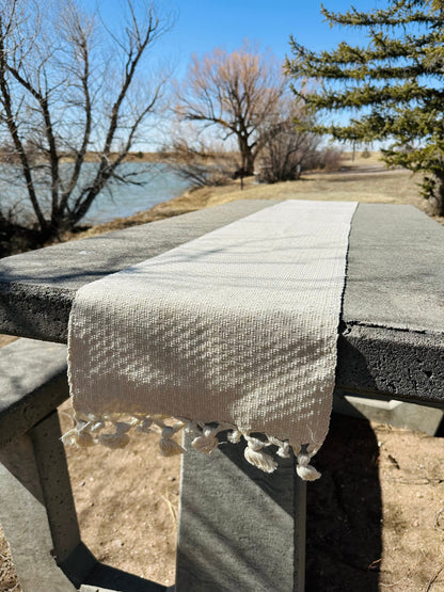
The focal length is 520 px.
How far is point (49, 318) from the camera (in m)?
0.748
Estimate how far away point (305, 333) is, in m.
0.607
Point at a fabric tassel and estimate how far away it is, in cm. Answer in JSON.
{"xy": [258, 456], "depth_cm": 65.3}
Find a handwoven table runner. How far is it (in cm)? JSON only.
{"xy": [218, 339], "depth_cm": 63.7}
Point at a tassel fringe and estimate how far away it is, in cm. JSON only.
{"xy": [200, 442], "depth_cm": 68.8}
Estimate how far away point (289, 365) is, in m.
0.622
